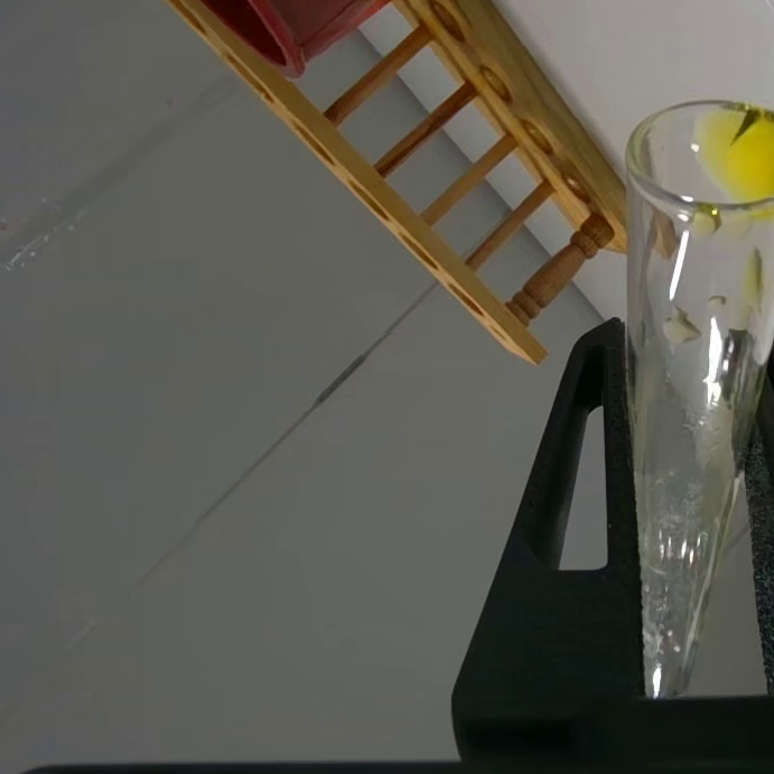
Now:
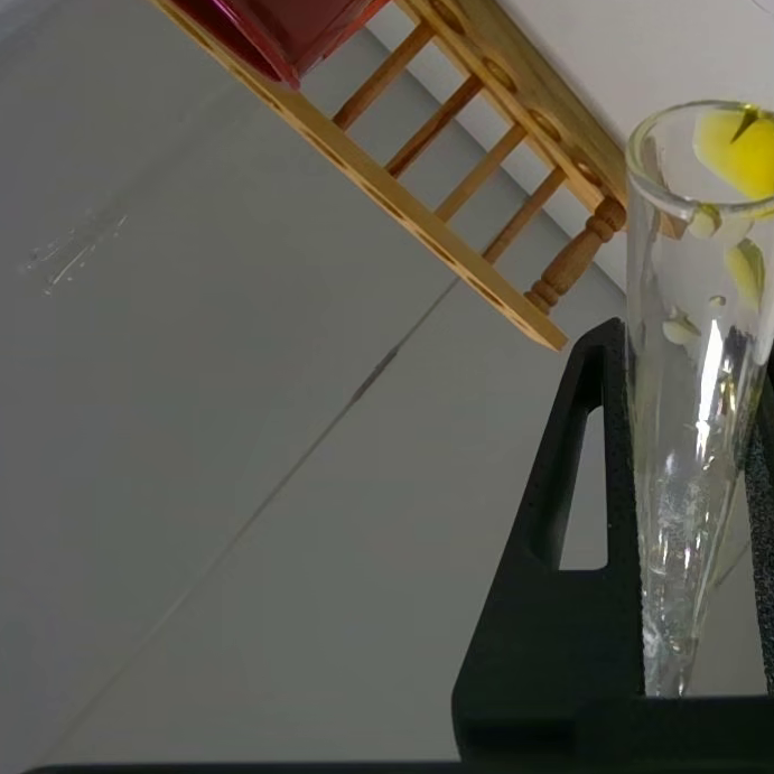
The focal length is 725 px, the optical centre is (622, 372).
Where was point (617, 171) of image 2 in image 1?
[607, 188]
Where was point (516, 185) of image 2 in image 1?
[500, 199]
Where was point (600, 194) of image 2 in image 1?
[587, 210]
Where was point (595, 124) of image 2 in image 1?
[588, 140]
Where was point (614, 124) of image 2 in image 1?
[607, 141]
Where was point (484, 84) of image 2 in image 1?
[478, 92]
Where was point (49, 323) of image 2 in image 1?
[3, 304]
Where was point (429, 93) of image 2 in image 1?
[418, 100]
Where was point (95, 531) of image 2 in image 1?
[34, 525]
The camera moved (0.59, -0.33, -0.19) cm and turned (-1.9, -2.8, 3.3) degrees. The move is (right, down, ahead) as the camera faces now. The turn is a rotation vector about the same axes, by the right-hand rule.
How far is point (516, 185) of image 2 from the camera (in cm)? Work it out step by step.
Match in image 1: (500, 199)
Lens distortion: small
Without the rotation = (500, 199) rotated by (1.9, 2.8, -3.3) degrees = (525, 181)
Disparity in x = 525 − 516 = 9 px, too small to triangulate
Estimated depth ≈ 53.6 cm
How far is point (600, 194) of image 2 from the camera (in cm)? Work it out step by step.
Match in image 1: (587, 210)
Lens distortion: small
Without the rotation = (587, 210) rotated by (1.9, 2.8, -3.3) degrees = (612, 186)
Disparity in x = 612 − 600 = 12 px
Pixels from centre = 612 − 622 = -10 px
Depth = (focal length × move right − pixels from centre × move ahead) ÷ disparity = (725 × 0.59 − (-10) × (-0.19)) ÷ 12 = (427.75 − 1.9) ÷ 12 = 425.85 ÷ 12 = 35.5 cm
